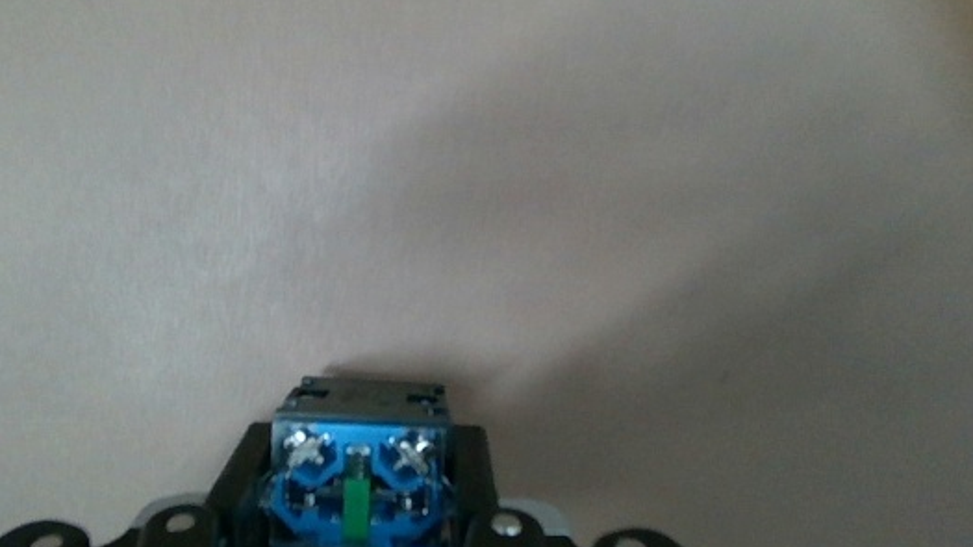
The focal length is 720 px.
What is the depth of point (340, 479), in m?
0.14
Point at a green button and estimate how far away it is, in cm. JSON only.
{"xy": [360, 499], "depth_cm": 13.6}
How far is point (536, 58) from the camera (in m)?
0.16
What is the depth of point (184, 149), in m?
0.17
